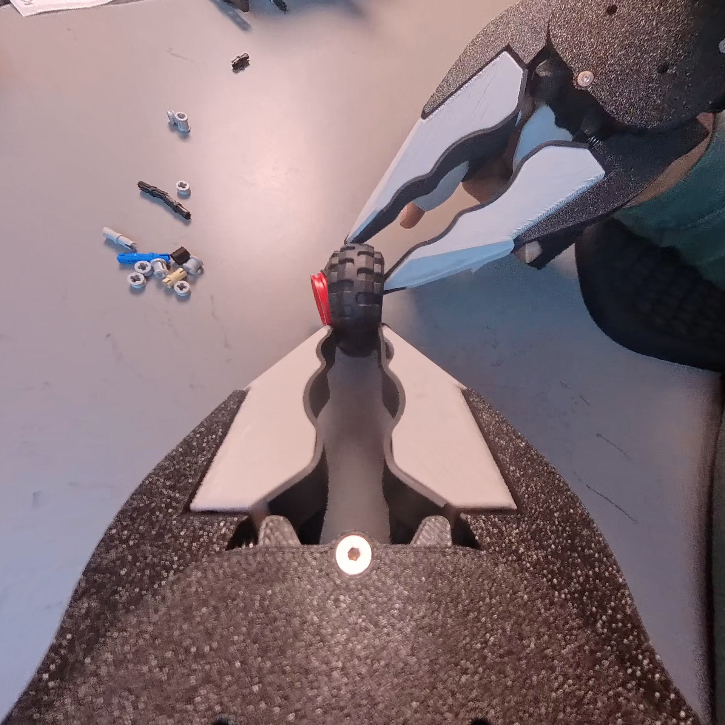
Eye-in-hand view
As for pixel x=391, y=409 and pixel x=329, y=495, the farther away is pixel x=329, y=495.
As for pixel x=554, y=62 and pixel x=400, y=34, the farther away is pixel x=400, y=34.
As for pixel x=700, y=305 and pixel x=587, y=88, the farther away is pixel x=700, y=305.
In camera coordinates, pixel x=346, y=486 has a depth of 0.16 m.
